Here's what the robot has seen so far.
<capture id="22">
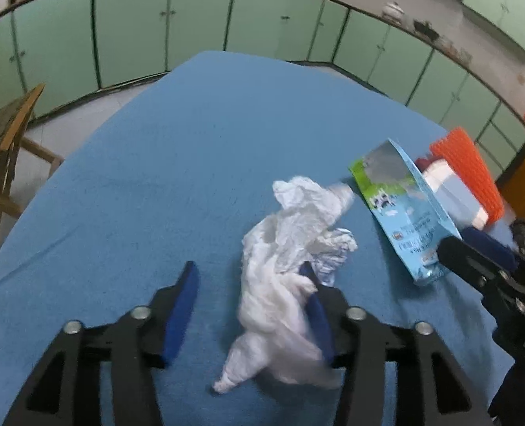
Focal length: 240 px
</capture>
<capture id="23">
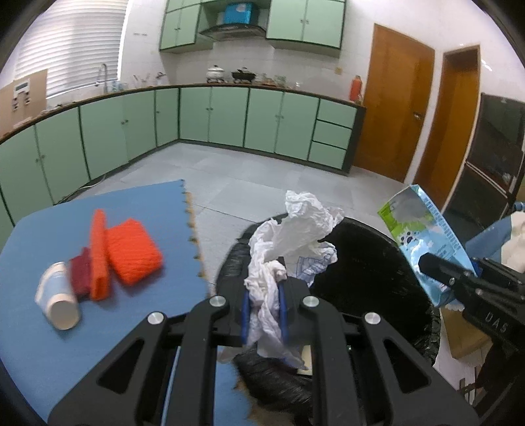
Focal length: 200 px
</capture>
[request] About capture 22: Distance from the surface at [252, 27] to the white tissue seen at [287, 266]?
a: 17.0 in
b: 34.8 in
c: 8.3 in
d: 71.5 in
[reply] d
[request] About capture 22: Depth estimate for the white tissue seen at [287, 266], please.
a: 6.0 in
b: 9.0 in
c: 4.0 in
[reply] c
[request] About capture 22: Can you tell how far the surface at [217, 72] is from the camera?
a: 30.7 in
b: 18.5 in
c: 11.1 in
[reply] c
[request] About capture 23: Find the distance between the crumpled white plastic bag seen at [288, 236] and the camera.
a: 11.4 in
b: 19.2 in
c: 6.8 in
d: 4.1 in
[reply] d
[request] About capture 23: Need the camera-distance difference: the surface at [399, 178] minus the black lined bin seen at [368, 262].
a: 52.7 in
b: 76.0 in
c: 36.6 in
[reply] b
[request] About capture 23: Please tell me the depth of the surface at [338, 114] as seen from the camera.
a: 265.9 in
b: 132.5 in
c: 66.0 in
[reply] c
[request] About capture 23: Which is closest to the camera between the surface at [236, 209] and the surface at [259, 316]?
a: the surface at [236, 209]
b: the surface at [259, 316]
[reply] b
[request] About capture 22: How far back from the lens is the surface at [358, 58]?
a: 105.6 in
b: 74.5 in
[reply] b
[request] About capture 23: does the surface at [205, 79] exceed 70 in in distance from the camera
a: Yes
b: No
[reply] a
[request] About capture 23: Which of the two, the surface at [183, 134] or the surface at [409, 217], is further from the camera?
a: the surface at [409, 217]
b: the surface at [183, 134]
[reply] b
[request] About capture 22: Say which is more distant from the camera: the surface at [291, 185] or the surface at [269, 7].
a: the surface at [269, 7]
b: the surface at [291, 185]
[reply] a
